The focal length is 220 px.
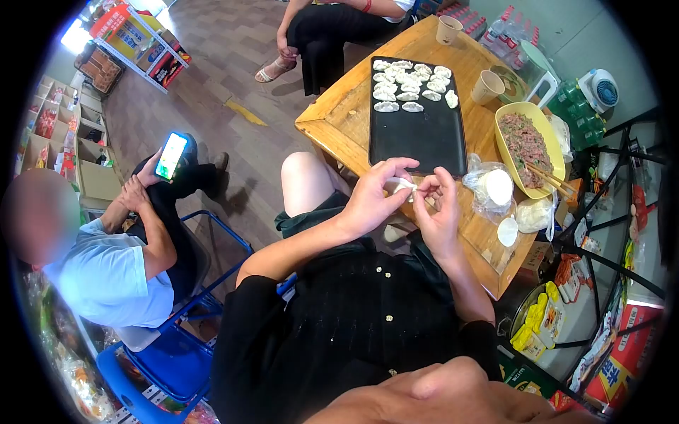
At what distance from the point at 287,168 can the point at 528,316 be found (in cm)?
116.9

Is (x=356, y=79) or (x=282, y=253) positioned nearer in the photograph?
(x=282, y=253)

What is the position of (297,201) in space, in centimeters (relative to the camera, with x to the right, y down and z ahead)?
(-11.8, -3.6, 53.6)

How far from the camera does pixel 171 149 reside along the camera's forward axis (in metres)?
0.536

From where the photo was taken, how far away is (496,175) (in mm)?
391

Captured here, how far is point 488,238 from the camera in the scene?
0.436 metres

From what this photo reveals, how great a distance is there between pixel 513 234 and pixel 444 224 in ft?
1.032

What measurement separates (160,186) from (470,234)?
1004mm

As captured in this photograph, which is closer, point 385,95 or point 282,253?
point 282,253

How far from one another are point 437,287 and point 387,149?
1.185ft

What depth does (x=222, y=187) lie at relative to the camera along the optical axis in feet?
3.595

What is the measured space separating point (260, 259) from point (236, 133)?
1088 millimetres

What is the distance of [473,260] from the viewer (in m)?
0.437

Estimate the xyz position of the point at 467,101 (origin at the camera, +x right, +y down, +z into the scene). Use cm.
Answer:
(32.2, -30.0, 44.5)

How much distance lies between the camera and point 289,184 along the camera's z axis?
539 mm

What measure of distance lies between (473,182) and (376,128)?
24.9 cm

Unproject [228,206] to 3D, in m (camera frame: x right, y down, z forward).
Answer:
(-0.667, -0.053, 1.123)

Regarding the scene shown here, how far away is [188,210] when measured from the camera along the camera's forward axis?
3.620 feet

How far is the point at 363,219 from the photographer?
0.303m

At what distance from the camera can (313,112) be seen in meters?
0.463

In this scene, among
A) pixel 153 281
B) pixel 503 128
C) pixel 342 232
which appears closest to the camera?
pixel 342 232

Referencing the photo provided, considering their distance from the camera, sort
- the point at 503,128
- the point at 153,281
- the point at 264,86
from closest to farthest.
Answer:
1. the point at 503,128
2. the point at 153,281
3. the point at 264,86

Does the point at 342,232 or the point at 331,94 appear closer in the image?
the point at 342,232
